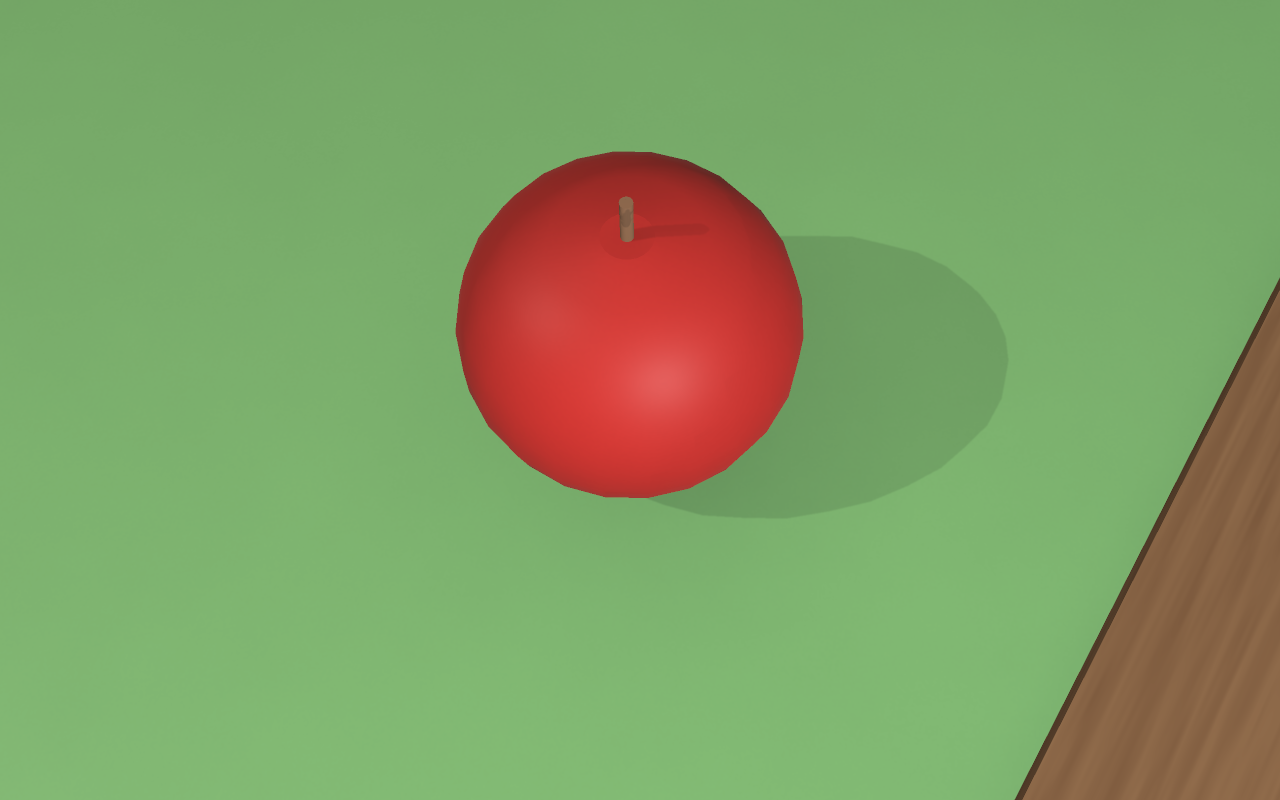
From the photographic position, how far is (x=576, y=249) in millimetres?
220

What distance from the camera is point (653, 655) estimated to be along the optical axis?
251mm

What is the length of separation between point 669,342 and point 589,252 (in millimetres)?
22

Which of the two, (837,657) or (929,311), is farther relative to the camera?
(929,311)

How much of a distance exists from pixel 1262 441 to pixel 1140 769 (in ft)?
0.256

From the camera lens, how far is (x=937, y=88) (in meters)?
0.316

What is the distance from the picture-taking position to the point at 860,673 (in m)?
0.249

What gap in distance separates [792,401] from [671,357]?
0.221 feet

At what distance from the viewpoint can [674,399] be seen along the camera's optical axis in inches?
8.61

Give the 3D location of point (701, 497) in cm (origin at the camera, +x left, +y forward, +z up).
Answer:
(-1.3, 26.6, -2.1)

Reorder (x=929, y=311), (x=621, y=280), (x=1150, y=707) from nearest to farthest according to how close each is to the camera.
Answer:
(x=621, y=280)
(x=1150, y=707)
(x=929, y=311)

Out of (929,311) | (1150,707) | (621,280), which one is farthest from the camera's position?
(929,311)

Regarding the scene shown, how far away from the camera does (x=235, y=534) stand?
0.864ft

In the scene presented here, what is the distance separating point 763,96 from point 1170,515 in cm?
14.2

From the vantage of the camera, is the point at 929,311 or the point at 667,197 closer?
the point at 667,197

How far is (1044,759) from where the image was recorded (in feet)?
0.765

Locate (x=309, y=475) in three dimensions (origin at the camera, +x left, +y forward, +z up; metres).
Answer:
(0.072, 0.269, -0.017)

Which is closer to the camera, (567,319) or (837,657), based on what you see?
(567,319)

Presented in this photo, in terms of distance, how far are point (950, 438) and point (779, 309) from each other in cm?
6.6

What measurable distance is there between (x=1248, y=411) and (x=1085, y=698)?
0.251 feet

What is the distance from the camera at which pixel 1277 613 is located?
0.245m

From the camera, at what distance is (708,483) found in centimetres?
26.8

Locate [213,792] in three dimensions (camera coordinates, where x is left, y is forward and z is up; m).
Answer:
(0.083, 0.240, -0.076)
